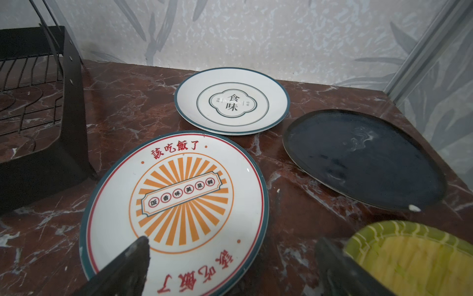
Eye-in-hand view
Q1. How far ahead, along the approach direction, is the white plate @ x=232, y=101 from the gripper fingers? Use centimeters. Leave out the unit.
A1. 25.6

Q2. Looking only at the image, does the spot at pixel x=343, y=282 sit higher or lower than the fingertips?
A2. lower

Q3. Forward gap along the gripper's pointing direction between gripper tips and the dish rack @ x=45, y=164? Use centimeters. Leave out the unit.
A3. 6.0

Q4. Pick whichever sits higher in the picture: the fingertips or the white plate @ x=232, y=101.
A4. the white plate @ x=232, y=101

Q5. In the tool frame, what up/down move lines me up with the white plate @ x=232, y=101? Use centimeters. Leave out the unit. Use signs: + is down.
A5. -2.3

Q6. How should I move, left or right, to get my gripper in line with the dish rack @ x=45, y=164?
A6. left

